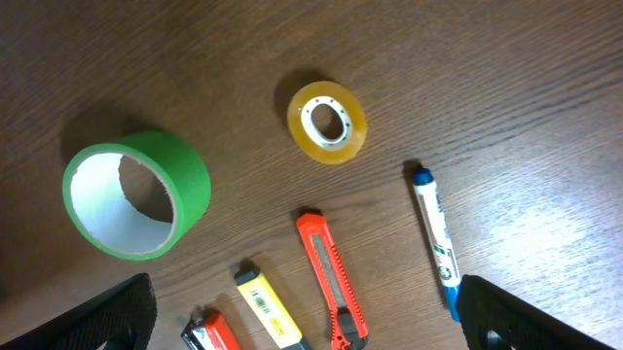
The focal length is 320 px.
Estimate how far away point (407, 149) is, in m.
0.236
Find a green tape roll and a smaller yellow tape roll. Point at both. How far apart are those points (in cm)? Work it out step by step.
Green tape roll: at (134, 237), depth ≈ 24.9 cm
Smaller yellow tape roll: at (329, 151), depth ≈ 22.5 cm
Gap across the image ≈ 16.7 cm
Depth gap = 24.9 - 22.5 = 2.4 cm
Straight-line distance = √(gap across the image² + depth gap²) = √(16.7² + 2.4²) = 16.9 cm
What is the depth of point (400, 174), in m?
0.243
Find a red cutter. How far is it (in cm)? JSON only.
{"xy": [348, 327], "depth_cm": 27.9}
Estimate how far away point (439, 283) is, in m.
0.269
